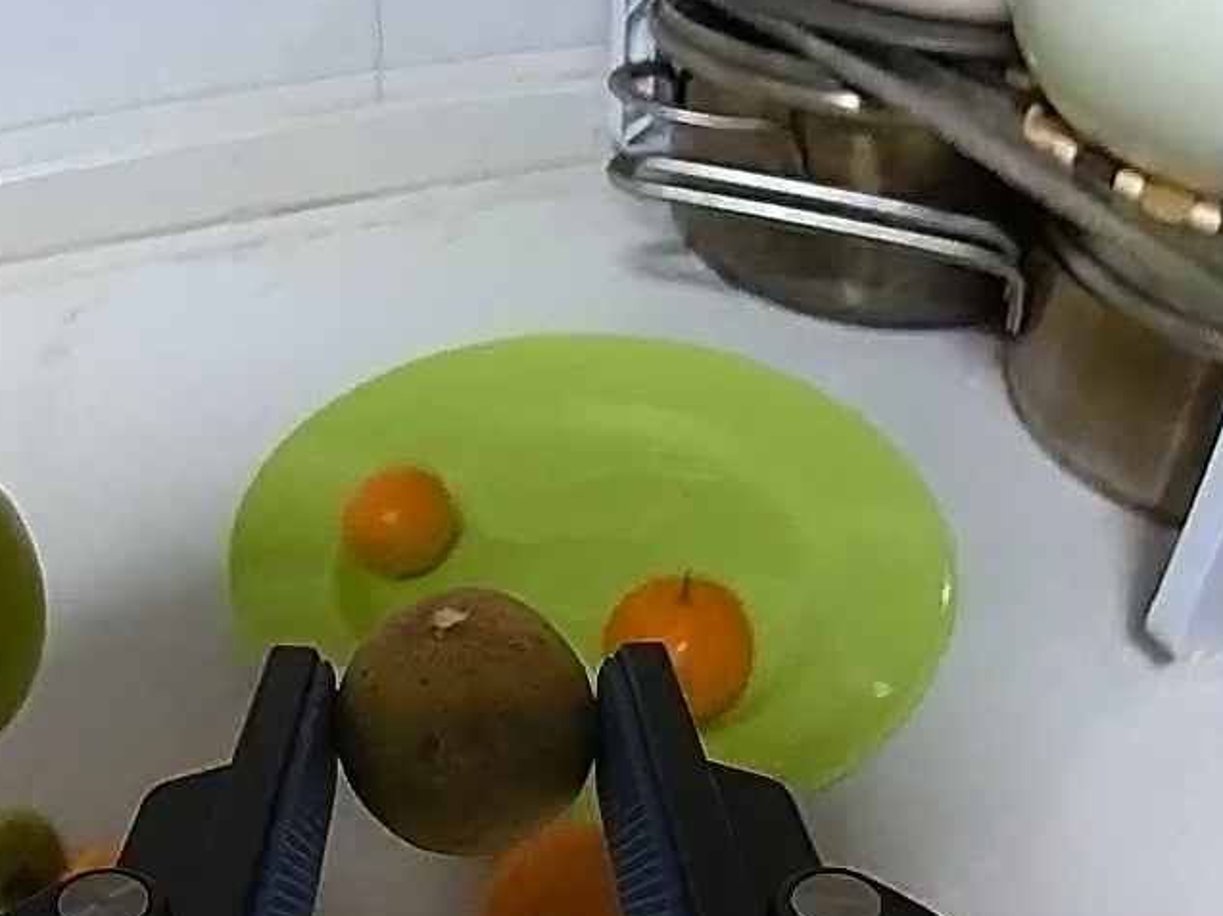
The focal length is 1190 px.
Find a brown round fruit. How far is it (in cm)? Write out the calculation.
Position in the image: (463, 723)
Edges: (373, 632), (555, 814)
Apparent size = √((555 - 373)² + (814 - 632)²) = 257 px
Physical size ≈ 2.6 cm
Depth = focal length × physical size / apparent size = 1190 × 2.6 / 257 = 12.0 cm
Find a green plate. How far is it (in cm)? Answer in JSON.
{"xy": [601, 463], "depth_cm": 41.1}
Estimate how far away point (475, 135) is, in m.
0.605
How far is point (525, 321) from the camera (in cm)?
50.1
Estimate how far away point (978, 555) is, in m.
0.368
